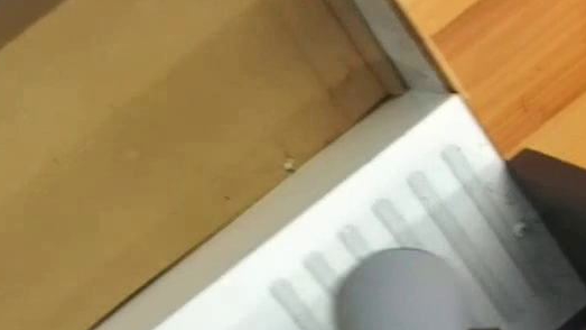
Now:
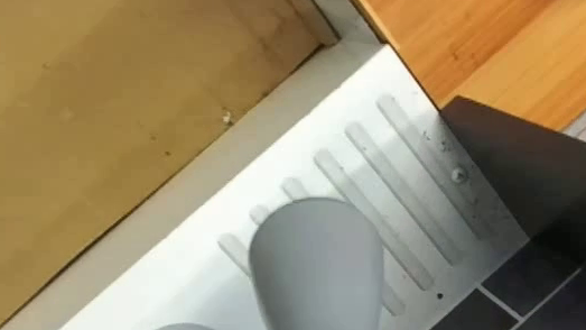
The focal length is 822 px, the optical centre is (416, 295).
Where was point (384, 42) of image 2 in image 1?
[453, 91]
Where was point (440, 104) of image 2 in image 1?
[507, 156]
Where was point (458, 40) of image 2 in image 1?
[527, 93]
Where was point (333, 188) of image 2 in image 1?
[392, 237]
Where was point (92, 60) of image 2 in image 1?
[159, 103]
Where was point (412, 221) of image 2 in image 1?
[469, 275]
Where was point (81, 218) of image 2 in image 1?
[136, 260]
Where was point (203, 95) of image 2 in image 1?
[266, 143]
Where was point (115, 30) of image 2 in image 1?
[184, 76]
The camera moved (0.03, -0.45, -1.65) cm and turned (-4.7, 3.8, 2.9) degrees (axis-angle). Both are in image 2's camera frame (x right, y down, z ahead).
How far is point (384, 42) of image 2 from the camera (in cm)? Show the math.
In image 1: (453, 91)
Lens distortion: small
Without the rotation = (453, 91) rotated by (4.7, -3.8, -2.9) degrees = (386, 18)
Disparity in y = 18 − 42 = -24 px
Pixels from centre = 18 − 295 = -277 px
Depth = (focal length × move down − pixels from centre × move ahead) ÷ disparity = (822 × (-0.45) − (-277) × (-1.65)) ÷ (-24) = (-369.9 − 457.05) ÷ (-24) = -826.95 ÷ (-24) = 34.5 cm
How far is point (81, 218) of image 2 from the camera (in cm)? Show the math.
In image 1: (136, 260)
Lens distortion: small
Without the rotation = (136, 260) rotated by (4.7, -3.8, -2.9) degrees = (68, 206)
Disparity in x = 68 − 81 = -13 px
Pixels from centre = 68 − 416 = -348 px
Depth = (focal length × move right − pixels from centre × move ahead) ÷ disparity = (822 × 0.03 − (-348) × (-1.65)) ÷ (-13) = (24.66 − 574.2) ÷ (-13) = -549.54 ÷ (-13) = 42.3 cm
